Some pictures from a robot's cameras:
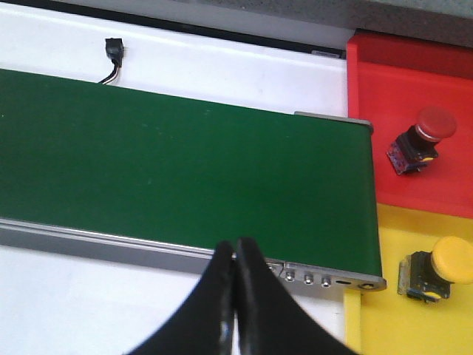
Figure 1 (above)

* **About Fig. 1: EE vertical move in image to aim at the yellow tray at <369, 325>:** Down.
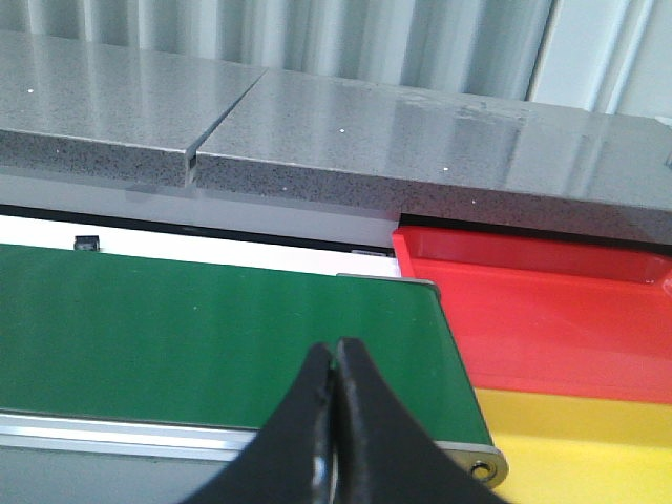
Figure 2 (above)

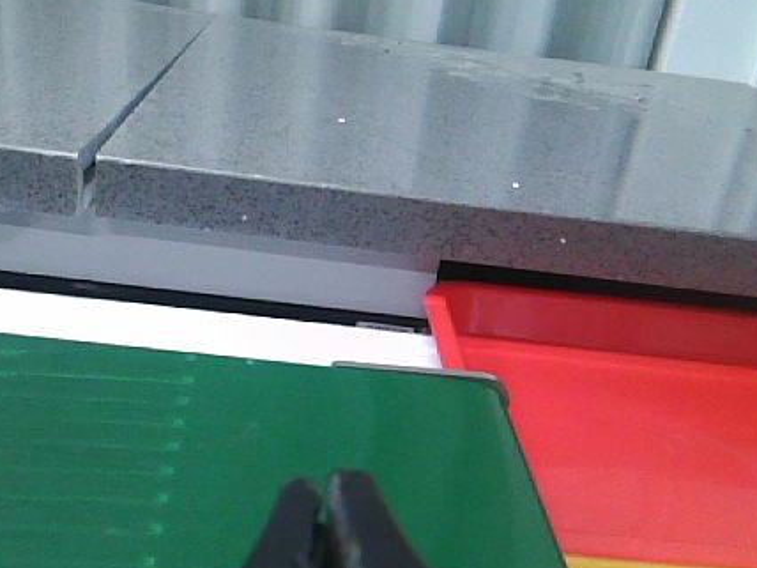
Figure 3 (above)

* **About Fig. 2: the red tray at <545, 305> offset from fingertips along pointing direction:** 36.2 centimetres.
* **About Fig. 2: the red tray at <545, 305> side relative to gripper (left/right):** Right.
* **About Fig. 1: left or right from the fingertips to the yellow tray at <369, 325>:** Right.
